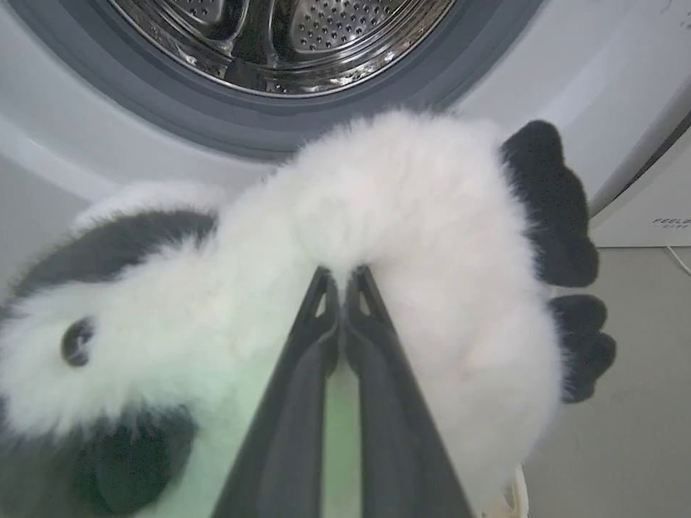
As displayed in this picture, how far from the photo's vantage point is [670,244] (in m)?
0.752

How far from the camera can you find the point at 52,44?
20.8 centimetres

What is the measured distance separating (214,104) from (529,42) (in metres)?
0.244

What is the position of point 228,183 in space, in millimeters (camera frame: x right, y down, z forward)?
(-103, -66, 308)

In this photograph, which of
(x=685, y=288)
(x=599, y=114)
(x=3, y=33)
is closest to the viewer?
(x=3, y=33)

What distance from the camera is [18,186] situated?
262mm

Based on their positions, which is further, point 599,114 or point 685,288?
point 685,288

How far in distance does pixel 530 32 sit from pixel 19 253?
46.1 centimetres

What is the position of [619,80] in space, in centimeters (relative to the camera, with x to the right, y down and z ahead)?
(20.2, -13.2, 24.8)

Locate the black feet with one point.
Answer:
(556, 208)

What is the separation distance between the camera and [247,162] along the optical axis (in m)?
0.294

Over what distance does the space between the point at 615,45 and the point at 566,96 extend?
44 mm

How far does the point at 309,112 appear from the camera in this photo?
31.7 cm

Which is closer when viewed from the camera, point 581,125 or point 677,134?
point 581,125

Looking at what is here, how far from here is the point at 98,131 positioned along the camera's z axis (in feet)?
0.847

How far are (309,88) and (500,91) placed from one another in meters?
0.175

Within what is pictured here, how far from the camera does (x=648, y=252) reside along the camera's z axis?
2.497 ft

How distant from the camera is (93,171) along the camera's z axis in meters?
0.278
